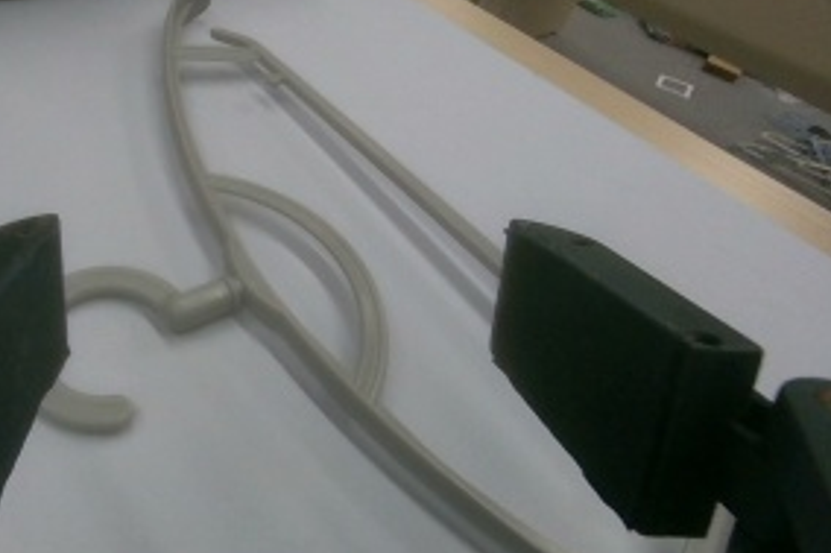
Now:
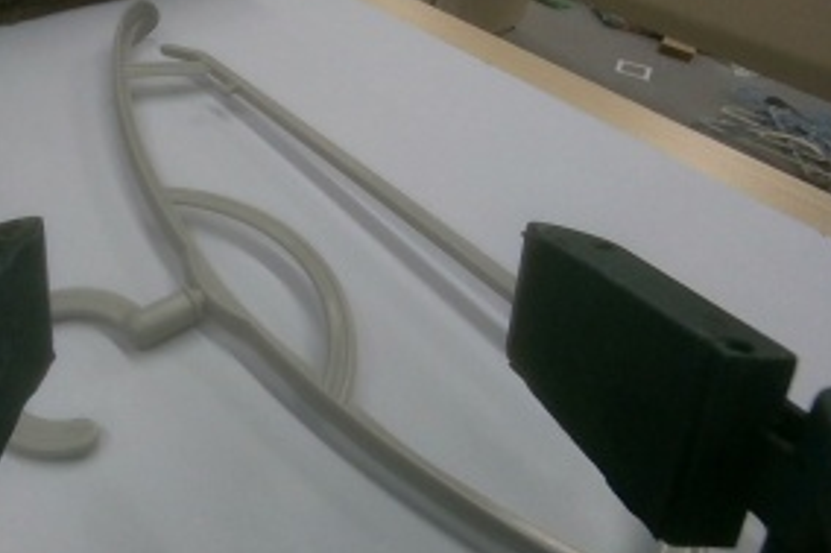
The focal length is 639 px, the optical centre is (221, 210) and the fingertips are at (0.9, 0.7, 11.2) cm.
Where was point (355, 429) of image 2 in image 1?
[380, 429]
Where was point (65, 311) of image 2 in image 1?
[105, 289]
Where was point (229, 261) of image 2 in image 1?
[267, 253]
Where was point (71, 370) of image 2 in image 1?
[109, 346]
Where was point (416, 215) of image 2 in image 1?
[452, 219]
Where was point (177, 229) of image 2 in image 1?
[218, 217]
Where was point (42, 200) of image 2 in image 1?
[87, 177]
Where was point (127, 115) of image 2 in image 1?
[174, 97]
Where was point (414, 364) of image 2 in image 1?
[442, 369]
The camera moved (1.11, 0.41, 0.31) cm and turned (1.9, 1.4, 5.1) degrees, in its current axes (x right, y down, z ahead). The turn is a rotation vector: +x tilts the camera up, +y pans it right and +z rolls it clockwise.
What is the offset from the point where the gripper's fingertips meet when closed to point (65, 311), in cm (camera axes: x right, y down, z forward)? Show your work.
Match in image 1: (105, 289)
Lens distortion: small
Corrected for the turn = (105, 289) rotated by (-1.9, -1.4, -5.1) degrees = (97, 322)
Parallax in x = 97 − 65 = 32 px
Pixels from centre = 97 − 221 = -124 px
Depth = (focal length × move right − pixels from centre × move ahead) / parallax = (639 × 1.11 − (-124) × 0.31) / 32 = (709.29 − (-38.44)) / 32 = 747.73 / 32 = 23.4 cm
Right of the camera = (x − centre x) × depth / focal length = (65 − 221) × 23.4 / 639 = -5.7 cm
Down from the camera = (y − centre y) × depth / focal length = (311 − 210) × 23.4 / 639 = 3.7 cm
Offset = (right, down, depth) − fingertips = (-5.7, 3.7, 23.4) − (0.9, 0.7, 11.2) = (-6.6, 3.0, 12.2) cm
Would the fingertips close on that exact spot? no
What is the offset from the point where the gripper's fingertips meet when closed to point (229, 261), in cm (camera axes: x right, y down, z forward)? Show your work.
Match in image 1: (267, 253)
Lens distortion: small
Corrected for the turn = (267, 253) rotated by (-1.9, -1.4, -5.1) degrees = (256, 271)
Parallax in x = 256 − 229 = 27 px
Pixels from centre = 256 − 221 = 35 px
Depth = (focal length × move right − pixels from centre × move ahead) / parallax = (639 × 1.11 − 35 × 0.31) / 27 = (709.29 − 10.85) / 27 = 698.44 / 27 = 25.9 cm
Right of the camera = (x − centre x) × depth / focal length = (229 − 221) × 25.9 / 639 = 0.3 cm
Down from the camera = (y − centre y) × depth / focal length = (261 − 210) × 25.9 / 639 = 2.1 cm
Offset = (right, down, depth) − fingertips = (0.3, 2.1, 25.9) − (0.9, 0.7, 11.2) = (-0.6, 1.4, 14.7) cm
Would the fingertips close on that exact spot? no
